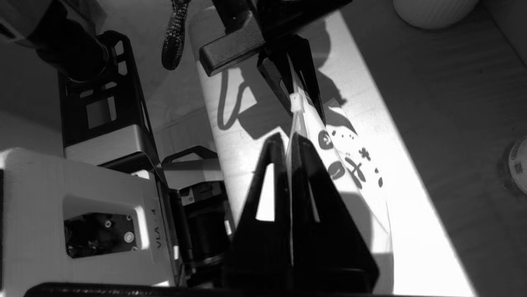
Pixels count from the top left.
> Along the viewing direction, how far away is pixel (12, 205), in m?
roughly 0.207 m
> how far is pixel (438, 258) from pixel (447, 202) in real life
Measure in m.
roughly 0.057 m
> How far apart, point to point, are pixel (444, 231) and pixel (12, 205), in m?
roughly 0.381 m
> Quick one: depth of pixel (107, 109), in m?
roughly 0.503 m
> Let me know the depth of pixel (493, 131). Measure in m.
roughly 0.277 m
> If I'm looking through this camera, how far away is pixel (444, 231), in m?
roughly 0.261 m
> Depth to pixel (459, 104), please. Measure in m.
roughly 0.290 m
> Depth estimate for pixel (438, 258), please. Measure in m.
roughly 0.256 m
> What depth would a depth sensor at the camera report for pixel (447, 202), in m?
roughly 0.267 m
